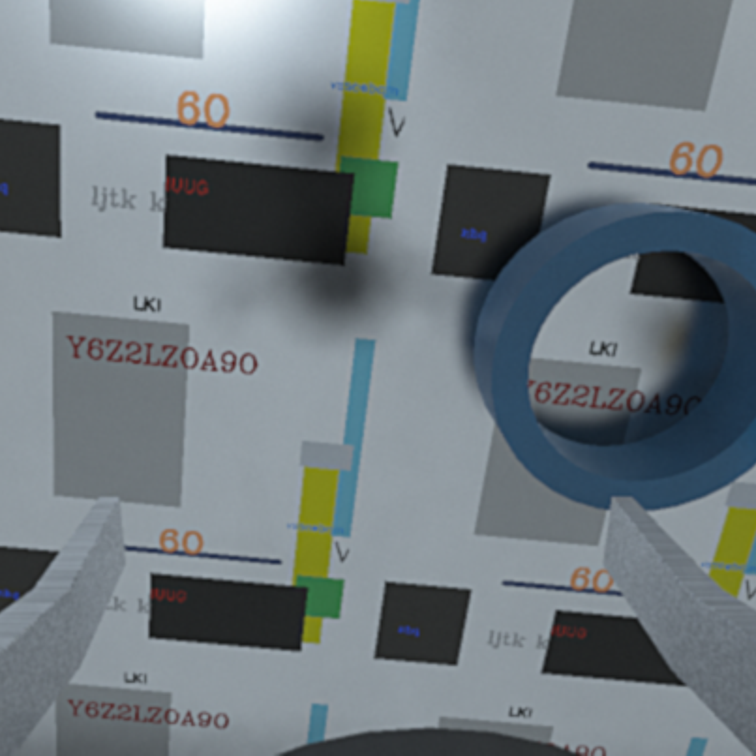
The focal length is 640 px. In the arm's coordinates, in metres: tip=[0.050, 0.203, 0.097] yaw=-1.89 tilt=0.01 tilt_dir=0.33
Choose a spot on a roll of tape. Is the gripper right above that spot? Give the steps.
Roll of tape: at (725, 413)
Where the gripper would land: (348, 378)
Gap right in the picture: about 0.125 m
Gap up in the picture: about -0.008 m
Picture right, in the arm's axes = (cos(yaw), sin(yaw)) = (cos(-1.89), sin(-1.89)) = (-0.314, -0.949)
Picture up, in the arm's axes = (-sin(yaw), cos(yaw)) = (0.949, -0.314)
Move = gap right * picture right + gap up * picture up = 0.125 * (-0.314, -0.949) + (-0.008) * (0.949, -0.314) = (-0.047, -0.116) m
Target = tip + move = (0.050, 0.203) + (-0.047, -0.116) = (0.003, 0.087) m
Distance to move = sqrt((-0.047)^2 + (-0.116)^2) = 0.125 m
Lined up (within 0.02 m)? 0.125 >= 0.02, so no
